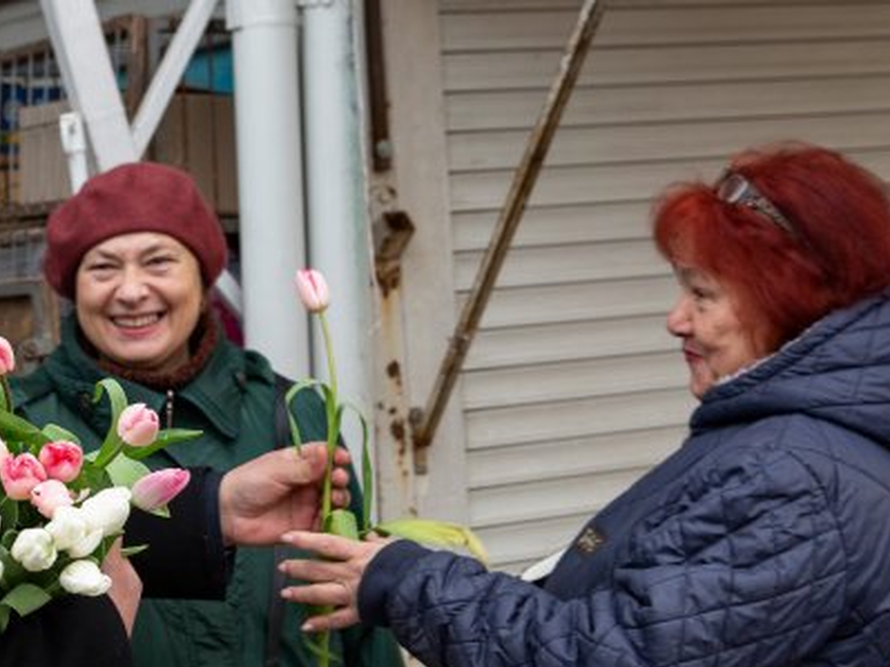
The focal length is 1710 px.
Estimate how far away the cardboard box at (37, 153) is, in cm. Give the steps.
Edge pixels: (37, 104), (41, 204)
True span: about 24.2 cm
Span in the image = sqrt((41 - 37)^2 + (204 - 104)^2) = 100 px
Depth = focal length * true span / span in the image = 1710 * 24.2 / 100 = 413.8 cm
